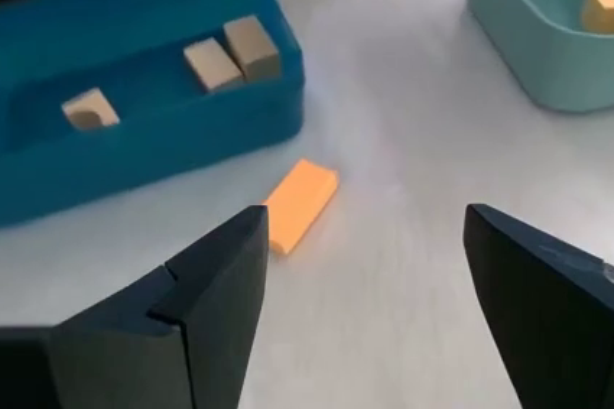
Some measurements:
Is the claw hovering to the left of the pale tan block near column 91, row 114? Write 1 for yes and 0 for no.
0
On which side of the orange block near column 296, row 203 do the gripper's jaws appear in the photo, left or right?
right
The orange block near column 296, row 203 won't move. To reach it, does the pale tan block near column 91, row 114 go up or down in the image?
down
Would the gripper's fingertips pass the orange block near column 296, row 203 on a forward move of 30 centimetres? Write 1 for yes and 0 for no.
1
